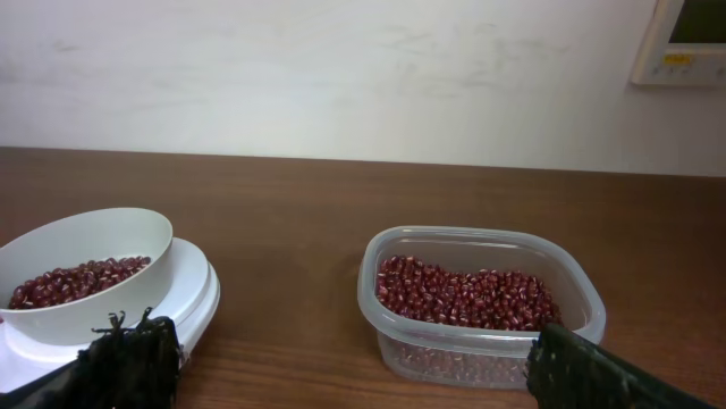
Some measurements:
Query: To line the hand up with the scale near 31,358, how far left or right, and how far up or down?
Result: left: 22.1 cm, down: 12.4 cm
Query: Check whether the bowl near 121,232 sits less than 20 cm away from the jaw tips. (yes/no)
Result: no
Query: What is the depth gap between the gripper fingertips and the scale near 31,358, along the approach direction only?
Result: 10.6 cm
